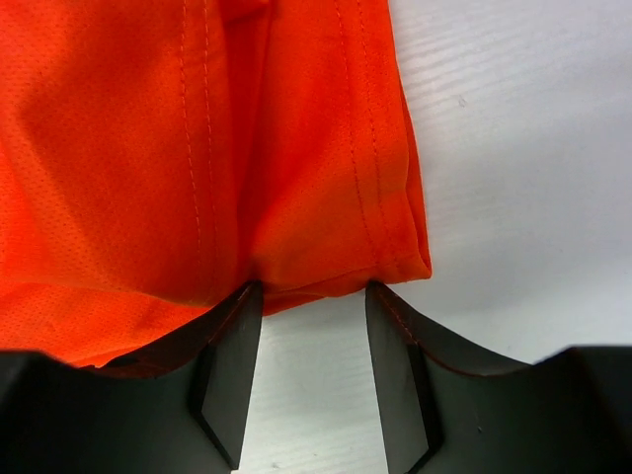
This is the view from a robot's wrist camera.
Prompt: How far laterally do the gripper fingers have to travel to be aligned with the orange cloth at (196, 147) (millimetres)? A rough figure will do.
Response: 30 mm to the left or so.

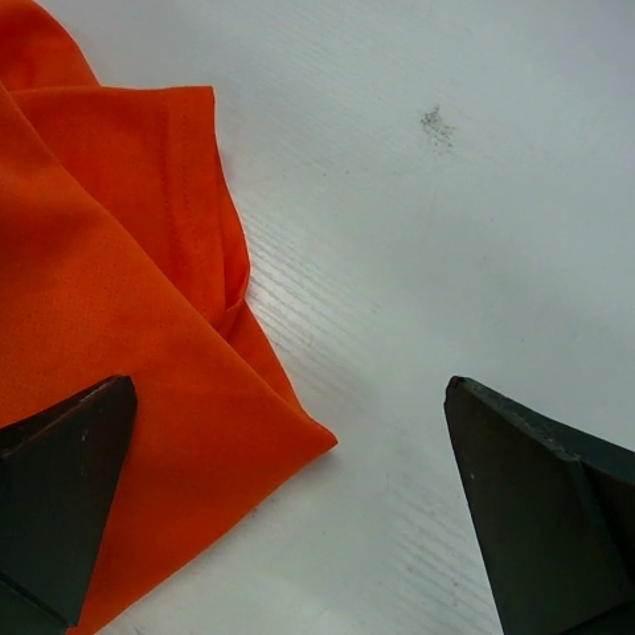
Prompt: How far laterally do the gripper fingers have to travel to be aligned with the cloth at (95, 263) (millimetres)? A rough figure will do.
Response: 55 mm to the left or so.

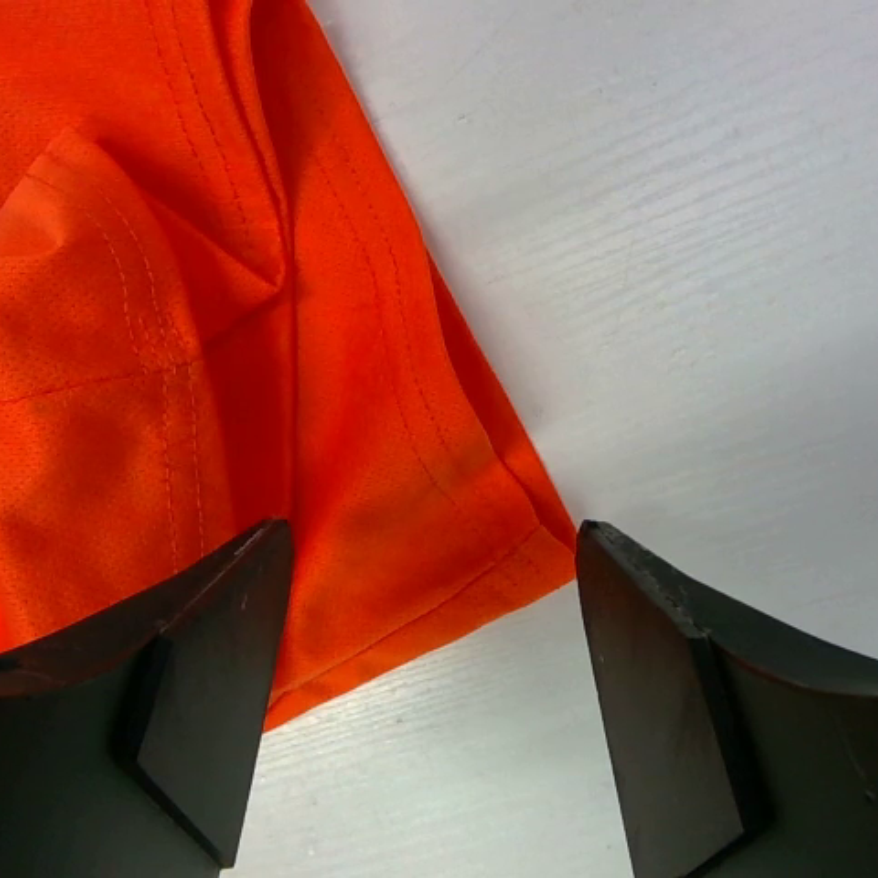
Prompt: How far laterally do the gripper fingers have to travel to be aligned with the orange cloth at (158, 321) (millimetres)? A rough figure will do.
Response: 60 mm to the left or so.

